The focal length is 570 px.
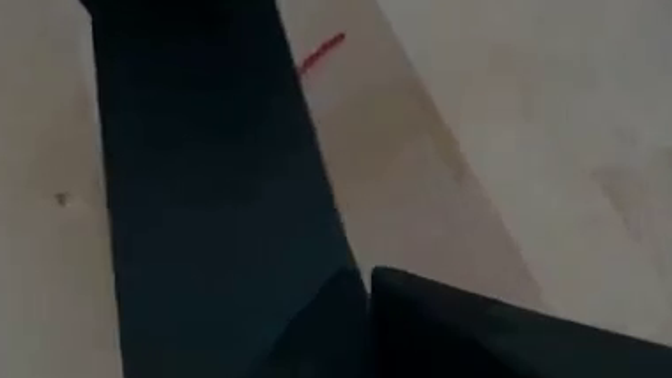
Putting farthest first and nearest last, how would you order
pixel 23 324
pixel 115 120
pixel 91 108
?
pixel 91 108, pixel 23 324, pixel 115 120

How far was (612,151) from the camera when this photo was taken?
0.22 metres

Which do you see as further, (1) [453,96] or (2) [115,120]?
(1) [453,96]

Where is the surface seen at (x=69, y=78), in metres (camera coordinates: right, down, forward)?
(-0.106, -0.044, 0.224)

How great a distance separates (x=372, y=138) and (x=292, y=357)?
0.15 metres

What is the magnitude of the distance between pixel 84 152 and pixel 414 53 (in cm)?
13.7

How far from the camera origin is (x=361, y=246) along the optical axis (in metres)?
0.20

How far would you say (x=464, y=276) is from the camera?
19.1cm

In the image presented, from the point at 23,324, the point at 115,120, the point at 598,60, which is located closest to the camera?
the point at 115,120

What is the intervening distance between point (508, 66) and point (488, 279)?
0.10 meters

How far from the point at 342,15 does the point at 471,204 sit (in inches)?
4.08

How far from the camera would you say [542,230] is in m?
0.20

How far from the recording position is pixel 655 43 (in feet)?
0.83

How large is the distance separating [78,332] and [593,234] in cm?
17.5

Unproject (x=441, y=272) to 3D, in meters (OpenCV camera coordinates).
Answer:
(0.035, 0.028, 0.192)

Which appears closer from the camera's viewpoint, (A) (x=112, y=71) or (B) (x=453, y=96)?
(A) (x=112, y=71)

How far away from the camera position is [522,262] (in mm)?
195

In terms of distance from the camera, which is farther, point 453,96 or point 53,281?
point 453,96

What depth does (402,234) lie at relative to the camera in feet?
0.65

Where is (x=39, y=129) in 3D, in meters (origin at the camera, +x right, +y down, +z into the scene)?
(-0.111, -0.022, 0.211)

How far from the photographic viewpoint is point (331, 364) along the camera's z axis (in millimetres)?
67

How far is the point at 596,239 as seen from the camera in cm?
20.2
